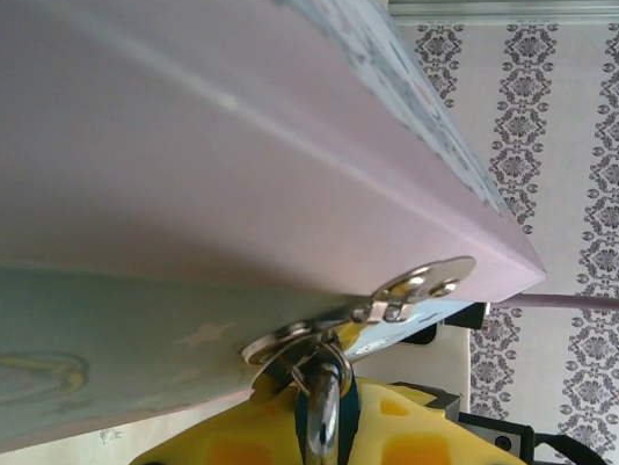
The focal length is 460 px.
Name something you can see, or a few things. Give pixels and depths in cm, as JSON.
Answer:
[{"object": "padlock", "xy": [352, 411], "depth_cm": 7.8}, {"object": "tin box", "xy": [193, 139], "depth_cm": 3.7}]

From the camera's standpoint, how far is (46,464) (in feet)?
0.582

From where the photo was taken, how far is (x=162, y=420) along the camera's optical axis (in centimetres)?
25.0

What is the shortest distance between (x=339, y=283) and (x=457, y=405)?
10.8cm

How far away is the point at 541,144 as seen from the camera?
2.124 feet

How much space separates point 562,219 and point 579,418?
27.1 centimetres

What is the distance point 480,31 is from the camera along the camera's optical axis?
0.691 metres

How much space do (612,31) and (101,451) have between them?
0.777m

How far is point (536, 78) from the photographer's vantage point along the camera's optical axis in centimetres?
66.0

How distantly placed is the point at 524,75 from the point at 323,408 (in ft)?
2.373

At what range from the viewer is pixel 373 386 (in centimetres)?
8.7

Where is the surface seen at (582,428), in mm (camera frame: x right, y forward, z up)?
(368, 590, -264)

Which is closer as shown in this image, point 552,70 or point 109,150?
point 109,150

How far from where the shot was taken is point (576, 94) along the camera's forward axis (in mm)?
640

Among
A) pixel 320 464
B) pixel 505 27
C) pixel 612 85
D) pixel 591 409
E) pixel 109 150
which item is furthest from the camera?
pixel 505 27

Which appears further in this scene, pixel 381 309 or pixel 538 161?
pixel 538 161

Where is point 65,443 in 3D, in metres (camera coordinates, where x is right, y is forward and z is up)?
(-0.100, 0.185, -0.086)

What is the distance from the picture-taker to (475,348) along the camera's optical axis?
640mm
